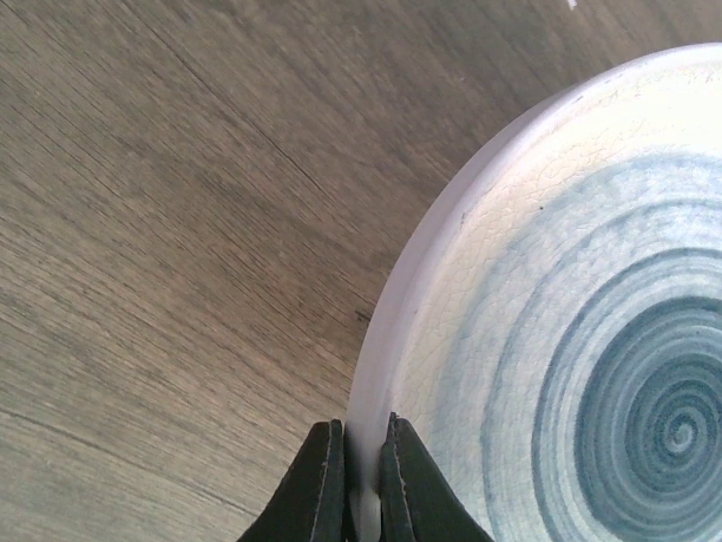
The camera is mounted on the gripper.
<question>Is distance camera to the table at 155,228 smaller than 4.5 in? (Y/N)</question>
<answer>N</answer>
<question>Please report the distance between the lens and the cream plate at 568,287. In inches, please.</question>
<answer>Approx. 4.2 in</answer>
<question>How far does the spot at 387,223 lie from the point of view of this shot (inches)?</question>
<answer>Approx. 9.1 in</answer>
